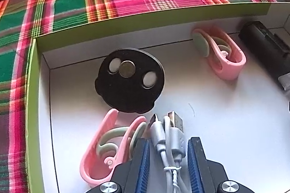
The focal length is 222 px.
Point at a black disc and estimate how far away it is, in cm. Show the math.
Position in the image: (130, 84)
Edges: (98, 69), (161, 92)
Apparent size = sqrt((161 - 98)^2 + (92 - 69)^2) = 67 px
Physical size ≈ 4.4 cm
Distance = focal length * physical size / apparent size = 222 * 4.4 / 67 = 14.6 cm
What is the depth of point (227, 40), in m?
0.17
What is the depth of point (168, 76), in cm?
16.4
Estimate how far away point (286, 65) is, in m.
0.15
